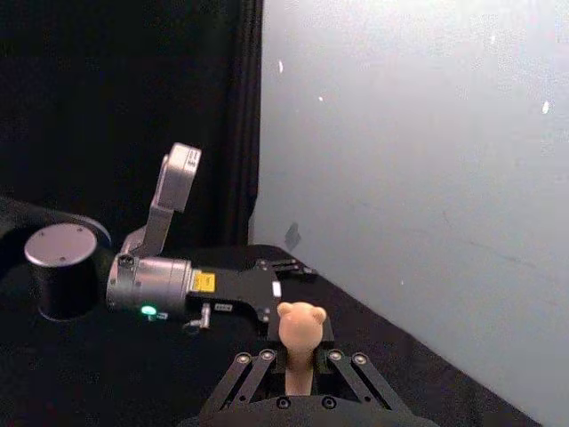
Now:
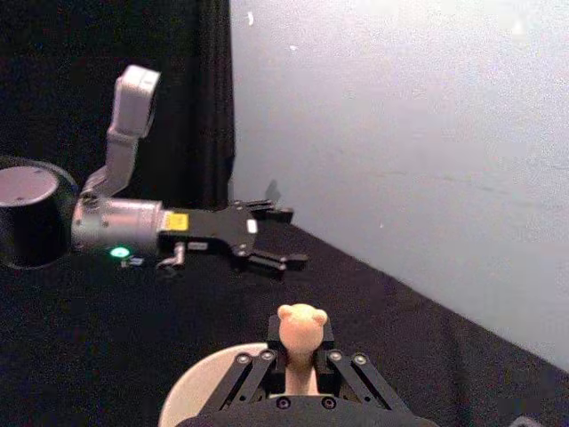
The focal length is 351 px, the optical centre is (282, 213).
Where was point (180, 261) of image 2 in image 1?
[206, 324]
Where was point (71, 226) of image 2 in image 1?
[106, 284]
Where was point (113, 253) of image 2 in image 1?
[143, 310]
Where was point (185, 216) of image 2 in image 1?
[213, 276]
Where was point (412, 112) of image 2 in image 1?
[436, 174]
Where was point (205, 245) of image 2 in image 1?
[231, 307]
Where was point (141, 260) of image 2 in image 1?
[167, 314]
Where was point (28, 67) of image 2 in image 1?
[71, 108]
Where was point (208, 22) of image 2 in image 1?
[240, 69]
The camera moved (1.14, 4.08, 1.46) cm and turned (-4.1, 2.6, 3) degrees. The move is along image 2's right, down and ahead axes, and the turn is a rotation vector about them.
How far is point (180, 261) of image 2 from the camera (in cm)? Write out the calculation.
Match in image 1: (206, 324)
Lens distortion: small
Without the rotation = (206, 324) rotated by (4.1, -2.6, -3) degrees = (196, 302)
Parallax in y = 302 − 261 = 41 px
Pixels from centre = 302 − 213 = 89 px
Depth = (focal length × move down − pixels from centre × move ahead) / parallax = (351 × 4.08 − 89 × 1.46) / 41 = (1432.08 − 129.94) / 41 = 1302.14 / 41 = 31.8 cm
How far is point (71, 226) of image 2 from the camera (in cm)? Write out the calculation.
Match in image 1: (106, 284)
Lens distortion: small
Without the rotation = (106, 284) rotated by (4.1, -2.6, -3) degrees = (91, 269)
Parallax in y = 269 − 226 = 43 px
Pixels from centre = 269 − 213 = 56 px
Depth = (focal length × move down − pixels from centre × move ahead) / parallax = (351 × 4.08 − 56 × 1.46) / 43 = (1432.08 − 81.76) / 43 = 1350.32 / 43 = 31.4 cm
